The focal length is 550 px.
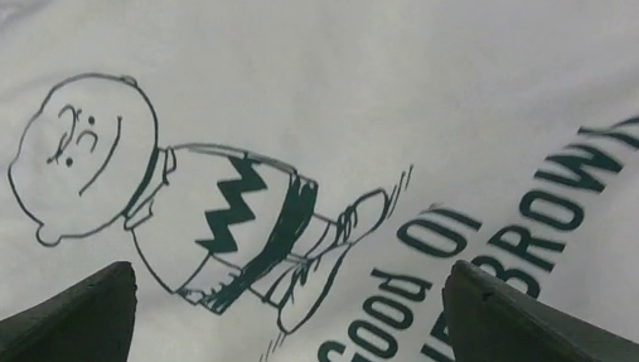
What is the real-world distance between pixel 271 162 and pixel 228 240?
1.70 inches

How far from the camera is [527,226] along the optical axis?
22.6cm

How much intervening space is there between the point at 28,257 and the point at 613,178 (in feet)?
0.946

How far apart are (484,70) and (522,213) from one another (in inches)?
2.62

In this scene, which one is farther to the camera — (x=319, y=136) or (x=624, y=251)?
(x=319, y=136)

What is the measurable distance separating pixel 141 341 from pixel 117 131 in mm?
114

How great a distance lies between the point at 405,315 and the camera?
0.759 ft

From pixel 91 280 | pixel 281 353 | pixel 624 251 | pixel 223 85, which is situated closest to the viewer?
pixel 91 280

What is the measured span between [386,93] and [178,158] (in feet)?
0.361

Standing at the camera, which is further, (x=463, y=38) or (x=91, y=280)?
(x=463, y=38)

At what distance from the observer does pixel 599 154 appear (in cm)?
22.6

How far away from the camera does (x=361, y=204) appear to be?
248mm

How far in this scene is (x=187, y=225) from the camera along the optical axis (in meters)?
0.270

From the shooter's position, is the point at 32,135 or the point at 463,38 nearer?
the point at 463,38

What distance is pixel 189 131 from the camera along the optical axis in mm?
282

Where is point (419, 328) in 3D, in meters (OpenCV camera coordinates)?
(0.042, 0.062, 0.229)

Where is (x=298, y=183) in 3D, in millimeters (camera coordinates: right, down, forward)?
(-10, 1, 259)

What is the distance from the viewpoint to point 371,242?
0.228m

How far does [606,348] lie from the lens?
87mm

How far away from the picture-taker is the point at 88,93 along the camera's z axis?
1.006 ft

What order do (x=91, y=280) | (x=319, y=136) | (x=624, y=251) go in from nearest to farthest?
(x=91, y=280), (x=624, y=251), (x=319, y=136)

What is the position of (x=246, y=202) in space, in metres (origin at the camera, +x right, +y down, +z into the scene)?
(-0.036, 0.011, 0.264)

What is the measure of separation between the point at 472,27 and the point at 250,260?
0.484ft
